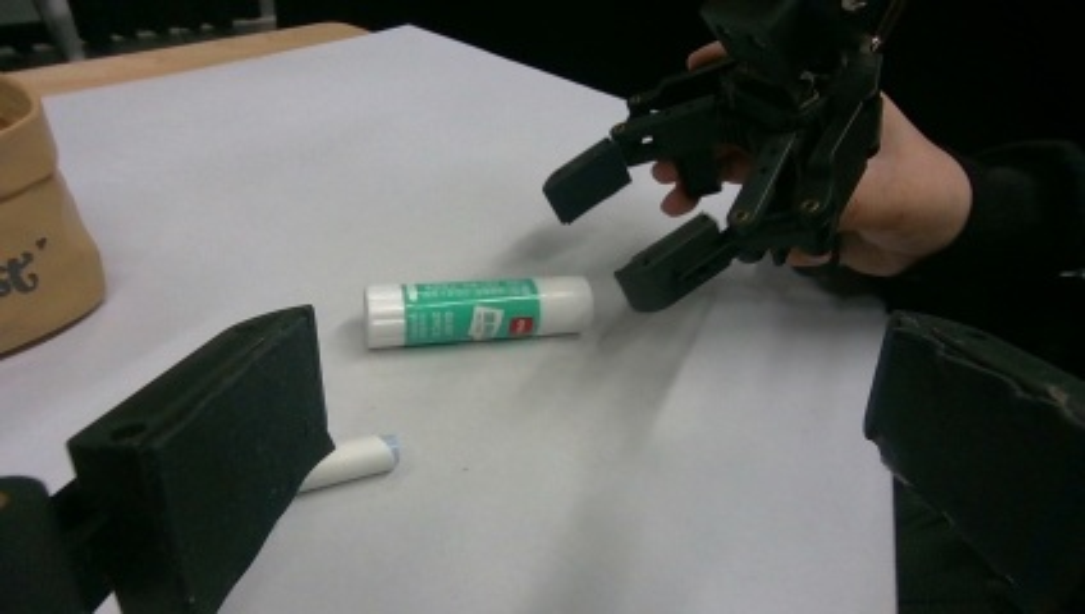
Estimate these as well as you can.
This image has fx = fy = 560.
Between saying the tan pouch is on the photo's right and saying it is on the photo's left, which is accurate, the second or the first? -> The second.
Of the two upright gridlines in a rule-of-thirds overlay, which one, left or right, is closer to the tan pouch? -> Left.
